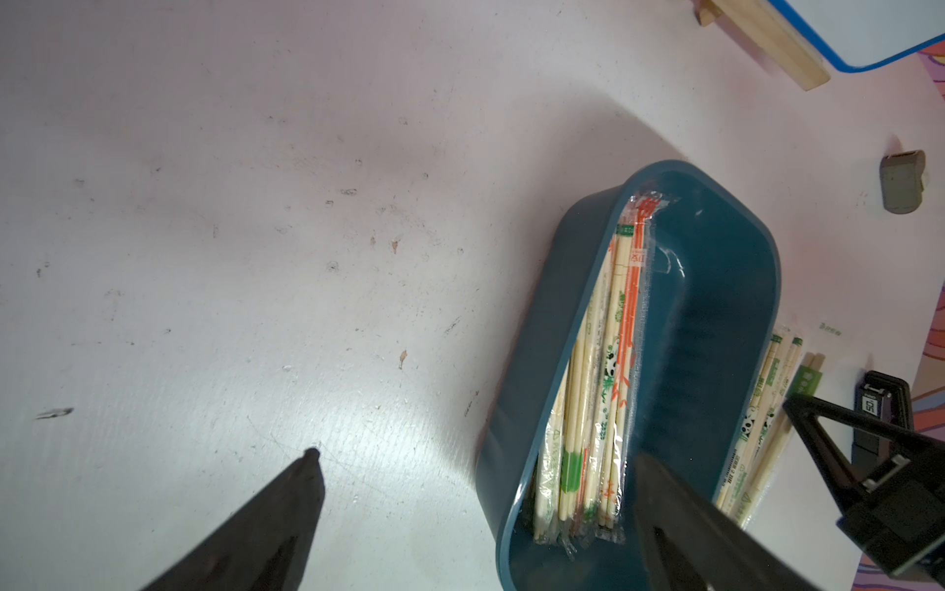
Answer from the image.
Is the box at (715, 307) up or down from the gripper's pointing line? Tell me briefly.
Move the gripper down.

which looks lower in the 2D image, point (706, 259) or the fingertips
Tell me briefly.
In the 2D image, the fingertips appear lower than point (706, 259).

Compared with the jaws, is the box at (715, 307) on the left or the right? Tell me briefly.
My answer: right.

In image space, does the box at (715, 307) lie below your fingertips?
No.

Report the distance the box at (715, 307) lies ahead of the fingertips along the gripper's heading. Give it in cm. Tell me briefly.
The box at (715, 307): 16.3 centimetres.

